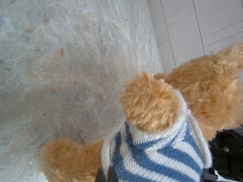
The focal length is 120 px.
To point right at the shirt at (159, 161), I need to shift 1.7 inches right and 0.3 inches up.
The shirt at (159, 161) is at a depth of 3.7 inches.
